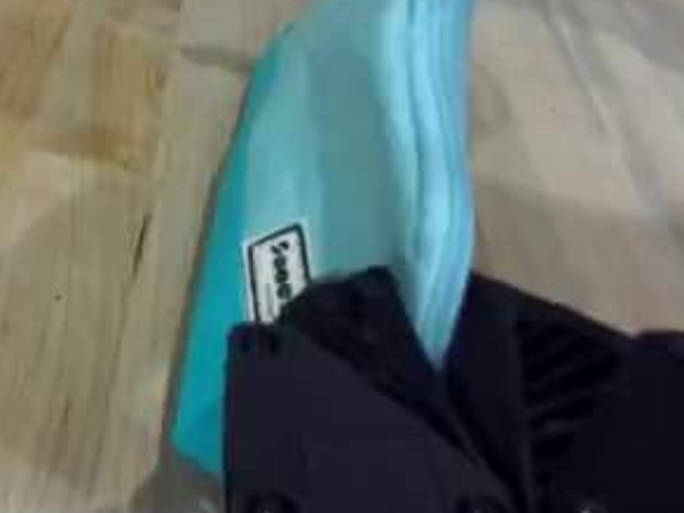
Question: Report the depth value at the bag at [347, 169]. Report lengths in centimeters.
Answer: 22.9 centimetres

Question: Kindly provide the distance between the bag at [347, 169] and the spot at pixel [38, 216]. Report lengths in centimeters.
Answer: 10.6 centimetres

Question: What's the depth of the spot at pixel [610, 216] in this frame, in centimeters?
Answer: 40.3 centimetres

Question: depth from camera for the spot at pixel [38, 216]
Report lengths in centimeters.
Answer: 26.5 centimetres

